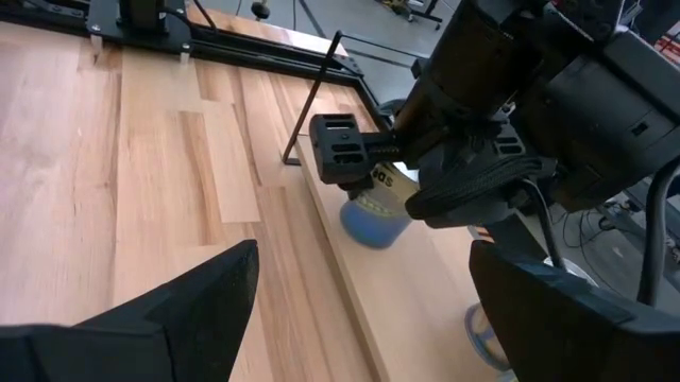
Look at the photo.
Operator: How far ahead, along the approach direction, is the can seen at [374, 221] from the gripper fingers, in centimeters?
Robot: around 20.3 cm
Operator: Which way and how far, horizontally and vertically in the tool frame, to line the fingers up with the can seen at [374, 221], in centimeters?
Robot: right 2.4 cm / down 8.5 cm
